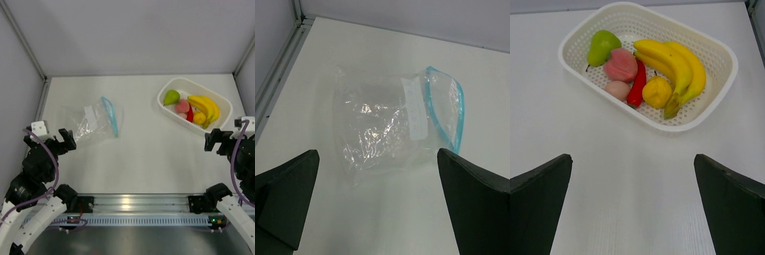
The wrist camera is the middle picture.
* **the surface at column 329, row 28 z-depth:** 63 cm
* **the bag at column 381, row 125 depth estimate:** 48 cm
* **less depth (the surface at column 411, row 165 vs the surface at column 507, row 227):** The surface at column 507, row 227
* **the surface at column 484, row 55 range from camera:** 66 cm
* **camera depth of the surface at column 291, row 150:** 42 cm
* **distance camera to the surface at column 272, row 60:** 56 cm
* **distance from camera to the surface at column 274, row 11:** 54 cm
